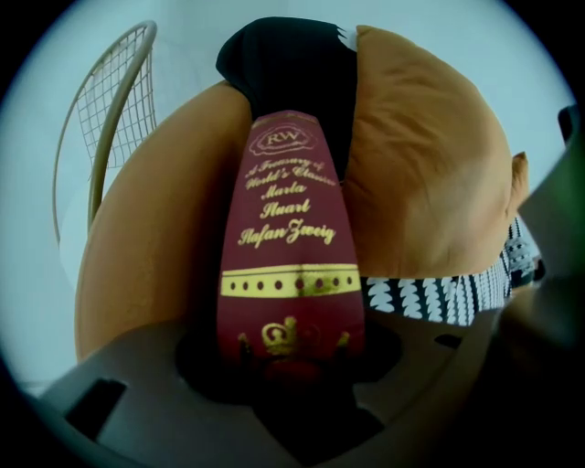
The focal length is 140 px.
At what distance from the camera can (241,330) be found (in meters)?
0.053

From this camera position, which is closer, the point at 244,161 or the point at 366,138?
the point at 244,161

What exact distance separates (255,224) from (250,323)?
4.2 cm

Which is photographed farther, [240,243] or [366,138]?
[366,138]

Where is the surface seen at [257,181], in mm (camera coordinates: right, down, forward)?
(-19, -28, 71)

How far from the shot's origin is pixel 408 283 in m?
0.191

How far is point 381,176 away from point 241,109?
170 mm

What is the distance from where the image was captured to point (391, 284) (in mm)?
190

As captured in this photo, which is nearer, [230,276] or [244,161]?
[230,276]

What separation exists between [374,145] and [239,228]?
15.6 cm

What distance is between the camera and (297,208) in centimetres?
4.8

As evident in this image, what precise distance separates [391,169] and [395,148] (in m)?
0.022

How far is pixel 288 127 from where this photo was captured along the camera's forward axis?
0.082 meters

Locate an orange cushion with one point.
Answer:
(430, 175)

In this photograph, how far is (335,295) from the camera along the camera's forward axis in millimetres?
51

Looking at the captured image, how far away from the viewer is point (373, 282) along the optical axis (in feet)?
0.623

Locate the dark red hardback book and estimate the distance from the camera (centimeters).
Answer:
[288,248], 4.4 centimeters

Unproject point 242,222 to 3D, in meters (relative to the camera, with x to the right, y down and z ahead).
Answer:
(-0.024, -0.006, 0.065)

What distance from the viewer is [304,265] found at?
4.2 centimetres
